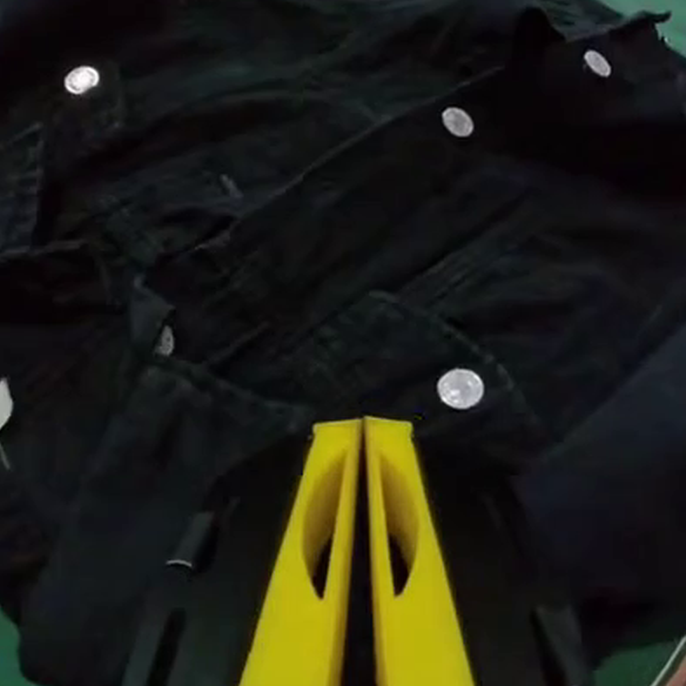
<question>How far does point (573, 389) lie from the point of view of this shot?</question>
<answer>I'd estimate 19.8 centimetres.</answer>
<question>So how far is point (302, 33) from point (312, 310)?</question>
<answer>About 19.1 centimetres.</answer>
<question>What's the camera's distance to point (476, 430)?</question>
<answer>That's 18.6 centimetres.</answer>
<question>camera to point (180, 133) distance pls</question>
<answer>The camera is 23.3 centimetres from point (180, 133).</answer>
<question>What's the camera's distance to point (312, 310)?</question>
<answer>About 20.3 centimetres.</answer>
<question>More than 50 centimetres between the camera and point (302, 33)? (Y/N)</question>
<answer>N</answer>
